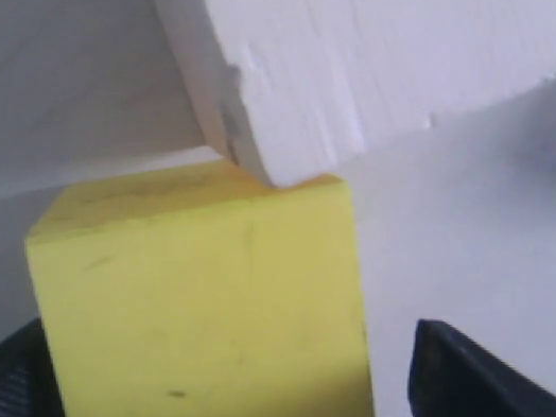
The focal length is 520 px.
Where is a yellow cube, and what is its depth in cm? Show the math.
Position in the image: (209, 325)
Endpoints: (50, 354), (363, 303)
Size in pixels = √((363 − 50)² + (354 − 303)²) = 317 px
Real size ≈ 5.8 cm
Distance from the camera = focal length × real size ÷ size in pixels = 520 × 5.8 ÷ 317 = 9.5 cm
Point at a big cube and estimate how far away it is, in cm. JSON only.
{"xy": [384, 58], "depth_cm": 7.1}
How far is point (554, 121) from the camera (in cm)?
17.0
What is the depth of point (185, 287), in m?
0.09
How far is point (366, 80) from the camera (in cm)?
7.1
